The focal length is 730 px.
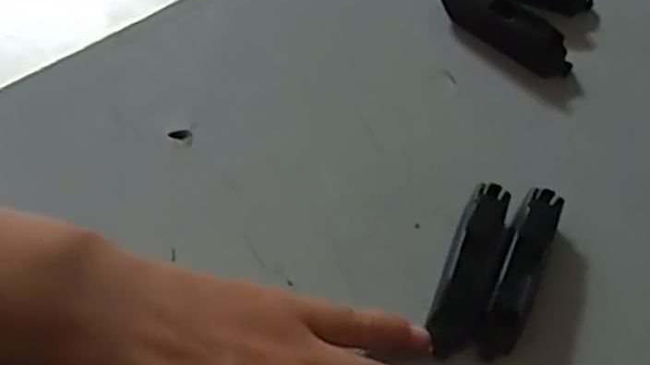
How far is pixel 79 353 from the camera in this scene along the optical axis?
0.24 meters

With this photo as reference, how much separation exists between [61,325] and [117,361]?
0.074ft

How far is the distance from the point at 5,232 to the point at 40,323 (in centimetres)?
3.7

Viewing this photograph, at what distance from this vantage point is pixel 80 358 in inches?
9.64

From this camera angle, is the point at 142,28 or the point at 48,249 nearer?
the point at 48,249

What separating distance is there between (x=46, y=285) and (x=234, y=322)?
0.07 metres

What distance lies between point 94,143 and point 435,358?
0.19m

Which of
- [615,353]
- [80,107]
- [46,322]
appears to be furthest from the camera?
[80,107]

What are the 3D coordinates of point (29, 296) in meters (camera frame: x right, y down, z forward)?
(-0.101, 0.039, 0.247)

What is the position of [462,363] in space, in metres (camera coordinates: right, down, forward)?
(0.054, 0.072, 0.292)

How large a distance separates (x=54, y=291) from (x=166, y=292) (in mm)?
38

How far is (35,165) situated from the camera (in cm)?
36.0

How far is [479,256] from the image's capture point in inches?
11.65

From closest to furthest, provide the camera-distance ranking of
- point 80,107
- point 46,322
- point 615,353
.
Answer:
point 46,322 < point 615,353 < point 80,107

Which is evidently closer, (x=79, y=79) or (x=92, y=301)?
(x=92, y=301)

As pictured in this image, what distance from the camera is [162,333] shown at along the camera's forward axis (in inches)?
9.91

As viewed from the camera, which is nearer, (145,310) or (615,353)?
(145,310)

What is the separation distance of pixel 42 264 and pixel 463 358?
16.4 cm

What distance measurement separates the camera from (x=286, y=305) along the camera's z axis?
0.27 meters

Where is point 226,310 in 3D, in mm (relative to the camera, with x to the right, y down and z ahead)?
(-35, 46, 263)

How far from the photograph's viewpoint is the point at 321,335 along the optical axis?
0.879 feet

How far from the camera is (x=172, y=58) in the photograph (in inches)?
14.28

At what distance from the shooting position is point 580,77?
1.177 ft
